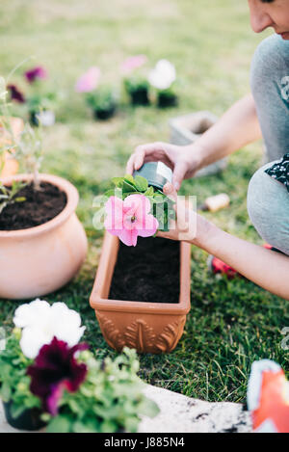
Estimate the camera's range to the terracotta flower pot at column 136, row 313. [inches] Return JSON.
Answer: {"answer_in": 40.7}
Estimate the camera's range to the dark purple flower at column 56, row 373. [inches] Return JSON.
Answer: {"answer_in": 32.9}
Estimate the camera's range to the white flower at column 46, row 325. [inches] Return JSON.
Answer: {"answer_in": 35.1}
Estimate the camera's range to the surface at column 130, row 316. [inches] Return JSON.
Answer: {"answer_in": 41.0}
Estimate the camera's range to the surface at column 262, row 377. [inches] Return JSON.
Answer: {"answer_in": 34.3}
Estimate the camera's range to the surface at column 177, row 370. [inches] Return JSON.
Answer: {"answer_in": 42.6}
